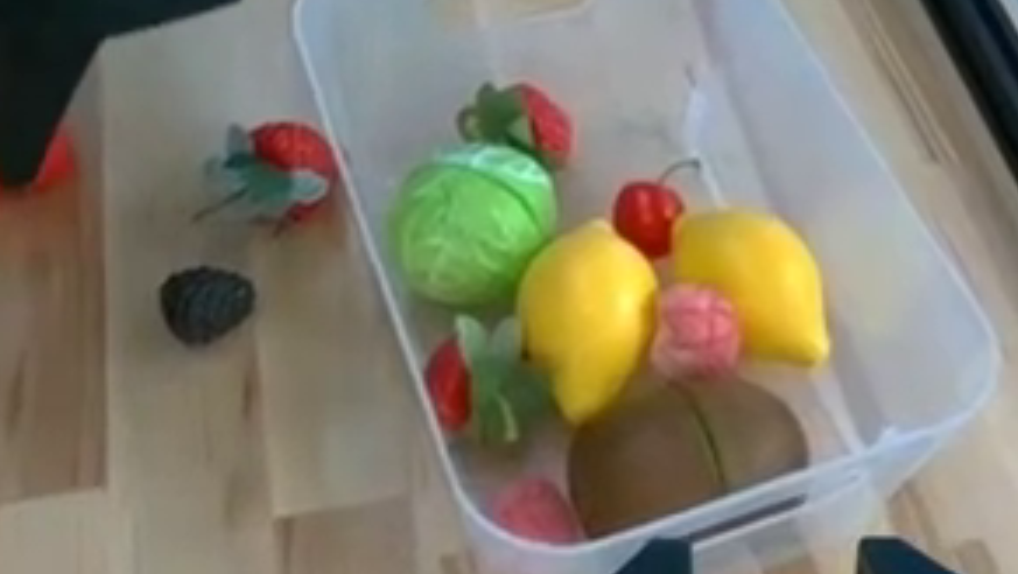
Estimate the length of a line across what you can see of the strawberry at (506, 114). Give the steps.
Actual size ≈ 3.4 cm
Edge pixels: (471, 102), (570, 136)
Apparent size = √((570 - 471)² + (136 - 102)²) = 105 px
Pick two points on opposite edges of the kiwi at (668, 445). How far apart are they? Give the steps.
Actual size ≈ 6.3 cm
Edge pixels: (568, 481), (786, 404)
Apparent size = √((786 - 568)² + (481 - 404)²) = 231 px
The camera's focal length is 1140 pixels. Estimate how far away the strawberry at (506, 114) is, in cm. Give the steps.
Distance from the camera = focal length × actual size / apparent size = 1140 × 3.4 / 105 = 36.9 cm
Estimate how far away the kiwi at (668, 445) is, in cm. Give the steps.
Distance from the camera = focal length × actual size / apparent size = 1140 × 6.3 / 231 = 31.1 cm
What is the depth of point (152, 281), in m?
0.356
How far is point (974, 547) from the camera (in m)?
0.343
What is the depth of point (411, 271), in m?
0.341
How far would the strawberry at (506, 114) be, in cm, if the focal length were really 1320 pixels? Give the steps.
Distance from the camera = focal length × actual size / apparent size = 1320 × 3.4 / 105 = 42.7 cm
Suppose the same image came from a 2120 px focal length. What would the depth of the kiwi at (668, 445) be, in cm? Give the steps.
Distance from the camera = focal length × actual size / apparent size = 2120 × 6.3 / 231 = 57.8 cm
